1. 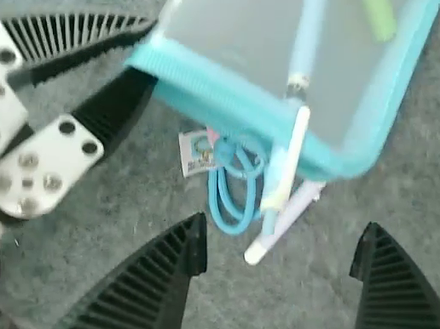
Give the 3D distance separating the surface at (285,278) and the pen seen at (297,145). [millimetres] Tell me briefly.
roughly 132mm
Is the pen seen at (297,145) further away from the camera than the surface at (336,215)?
No
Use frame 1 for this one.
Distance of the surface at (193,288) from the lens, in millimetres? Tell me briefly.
Looks like 274mm.
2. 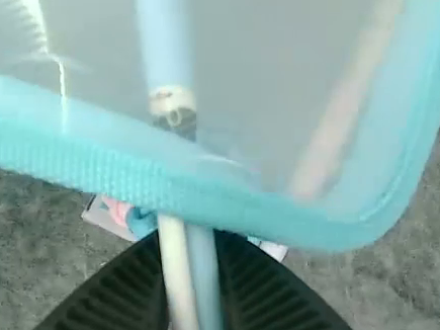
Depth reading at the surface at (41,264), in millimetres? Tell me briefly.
Roughly 223mm from the viewpoint.
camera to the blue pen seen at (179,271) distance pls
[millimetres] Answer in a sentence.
The blue pen seen at (179,271) sits about 108mm away.
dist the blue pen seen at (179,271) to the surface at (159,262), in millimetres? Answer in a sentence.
The distance is about 6mm.
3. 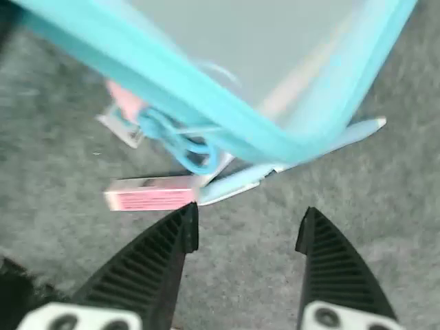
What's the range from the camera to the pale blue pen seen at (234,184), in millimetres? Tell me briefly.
209mm, roughly.
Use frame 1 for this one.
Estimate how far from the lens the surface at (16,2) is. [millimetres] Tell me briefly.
Around 245mm.
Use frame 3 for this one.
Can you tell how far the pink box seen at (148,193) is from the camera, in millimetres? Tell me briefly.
208mm, roughly.
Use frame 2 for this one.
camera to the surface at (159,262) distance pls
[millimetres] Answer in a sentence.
I'd say 111mm.
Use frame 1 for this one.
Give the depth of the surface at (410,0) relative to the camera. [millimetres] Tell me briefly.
Looks like 238mm.
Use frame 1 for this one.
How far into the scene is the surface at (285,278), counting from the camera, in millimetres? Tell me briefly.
Roughly 271mm from the viewpoint.
